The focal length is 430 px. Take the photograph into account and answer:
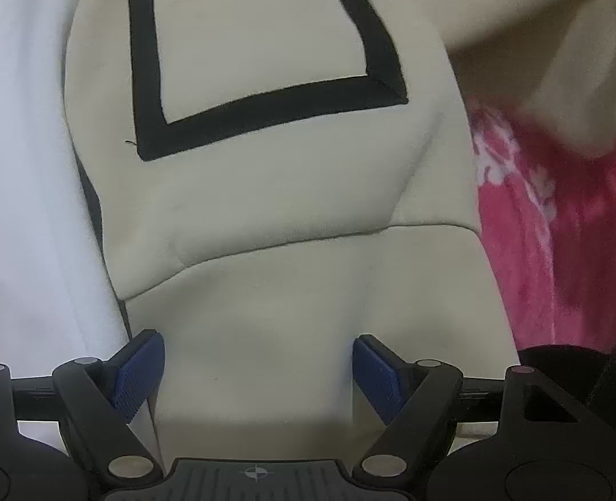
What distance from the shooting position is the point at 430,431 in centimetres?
7.5

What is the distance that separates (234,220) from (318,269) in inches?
1.33

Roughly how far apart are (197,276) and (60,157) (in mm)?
82

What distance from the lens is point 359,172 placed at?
0.15m

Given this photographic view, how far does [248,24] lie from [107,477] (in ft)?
0.56

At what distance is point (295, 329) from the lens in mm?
144

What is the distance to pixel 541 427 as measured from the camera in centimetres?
7.0

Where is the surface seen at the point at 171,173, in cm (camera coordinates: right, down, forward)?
(-4.9, -2.8, 14.8)

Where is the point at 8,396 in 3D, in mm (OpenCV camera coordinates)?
(-62, 31, 71)

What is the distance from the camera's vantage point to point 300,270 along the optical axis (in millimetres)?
149

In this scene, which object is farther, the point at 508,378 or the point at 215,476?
the point at 508,378

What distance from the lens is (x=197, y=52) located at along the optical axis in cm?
15.9

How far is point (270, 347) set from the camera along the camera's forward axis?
0.468ft

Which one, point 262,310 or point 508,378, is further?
point 262,310

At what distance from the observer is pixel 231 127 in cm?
15.1

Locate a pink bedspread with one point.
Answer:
(571, 221)

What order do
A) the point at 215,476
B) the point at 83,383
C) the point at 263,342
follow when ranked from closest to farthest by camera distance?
1. the point at 215,476
2. the point at 83,383
3. the point at 263,342

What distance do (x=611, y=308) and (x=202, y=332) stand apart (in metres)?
0.26
